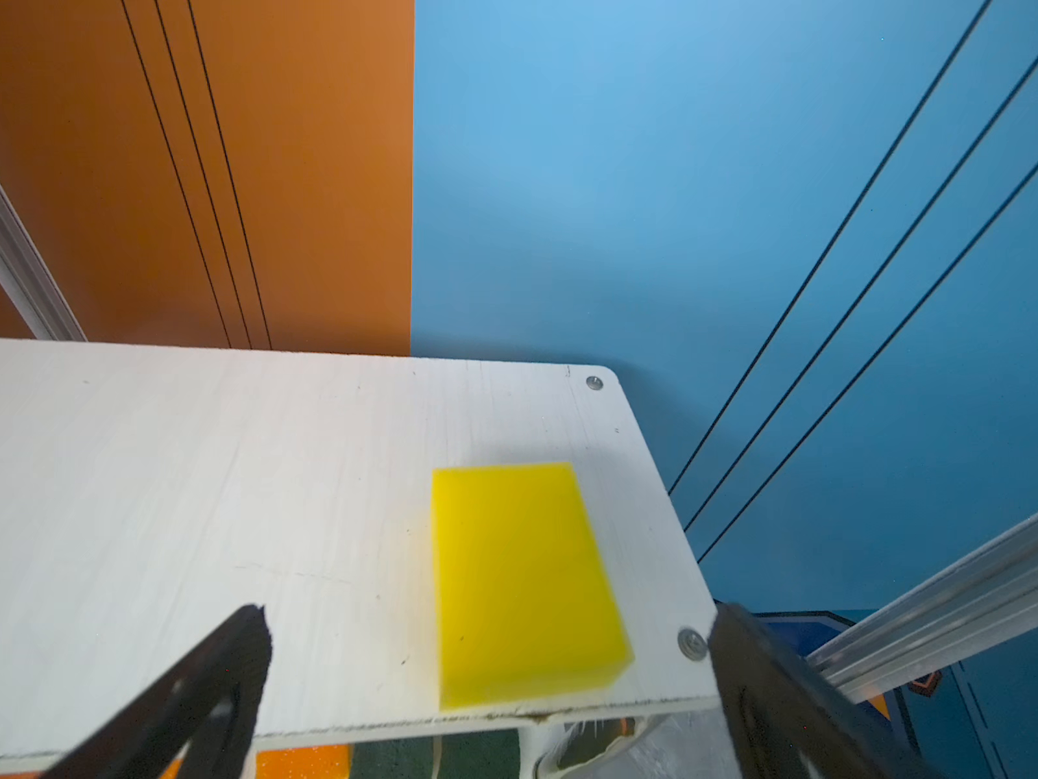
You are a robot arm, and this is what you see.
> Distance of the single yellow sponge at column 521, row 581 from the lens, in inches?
About 7 inches.
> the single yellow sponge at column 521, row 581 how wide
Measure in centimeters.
About 7 centimeters.
